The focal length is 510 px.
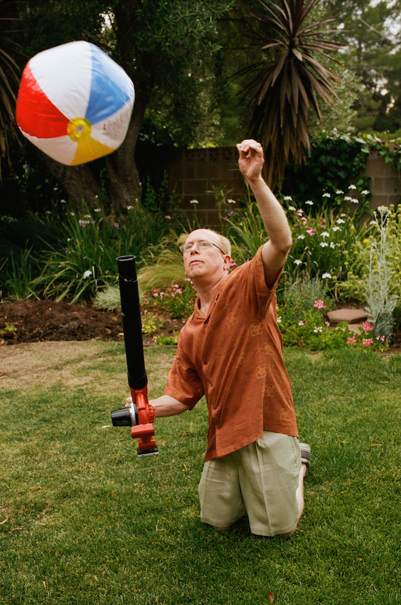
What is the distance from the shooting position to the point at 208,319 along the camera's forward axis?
2.32m

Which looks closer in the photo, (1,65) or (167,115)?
(1,65)

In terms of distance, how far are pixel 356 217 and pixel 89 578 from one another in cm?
672

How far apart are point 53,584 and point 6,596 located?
0.19 meters

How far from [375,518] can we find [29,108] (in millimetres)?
2432

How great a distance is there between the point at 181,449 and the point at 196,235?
5.22 feet

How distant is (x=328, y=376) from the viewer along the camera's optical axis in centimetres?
427

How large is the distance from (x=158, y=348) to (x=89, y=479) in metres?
2.37

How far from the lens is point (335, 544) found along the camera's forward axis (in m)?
2.31

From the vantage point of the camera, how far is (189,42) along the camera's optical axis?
703 centimetres

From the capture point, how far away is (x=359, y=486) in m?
2.74

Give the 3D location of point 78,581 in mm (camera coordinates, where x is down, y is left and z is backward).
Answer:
(1210, 529, -2189)

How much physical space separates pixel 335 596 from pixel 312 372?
2442 mm

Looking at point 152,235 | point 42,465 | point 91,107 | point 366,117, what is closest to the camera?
point 91,107

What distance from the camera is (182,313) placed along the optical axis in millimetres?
6105

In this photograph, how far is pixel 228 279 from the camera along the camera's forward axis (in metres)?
2.25

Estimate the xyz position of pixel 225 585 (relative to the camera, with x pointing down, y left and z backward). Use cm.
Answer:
(119, -11, -212)

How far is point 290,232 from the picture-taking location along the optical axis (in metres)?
1.91

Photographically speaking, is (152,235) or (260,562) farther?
(152,235)

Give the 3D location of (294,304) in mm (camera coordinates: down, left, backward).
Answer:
(23, -1018, -5488)

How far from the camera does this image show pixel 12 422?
3719 millimetres

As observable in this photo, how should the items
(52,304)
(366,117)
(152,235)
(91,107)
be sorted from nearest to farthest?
(91,107) → (52,304) → (152,235) → (366,117)
